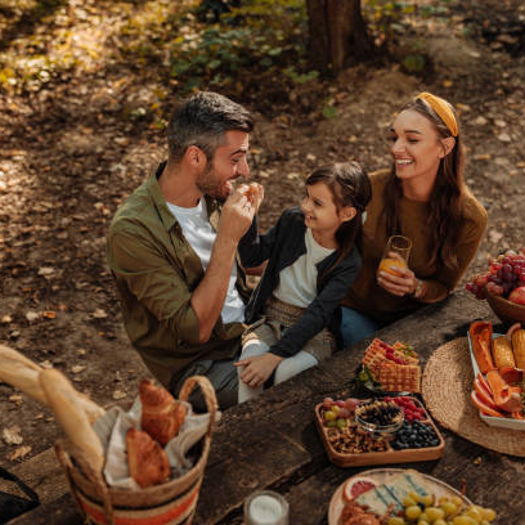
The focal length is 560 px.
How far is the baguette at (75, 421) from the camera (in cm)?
150.8
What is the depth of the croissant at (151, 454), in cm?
161.6
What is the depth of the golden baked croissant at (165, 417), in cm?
170.6
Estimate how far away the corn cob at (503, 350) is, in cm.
258.8
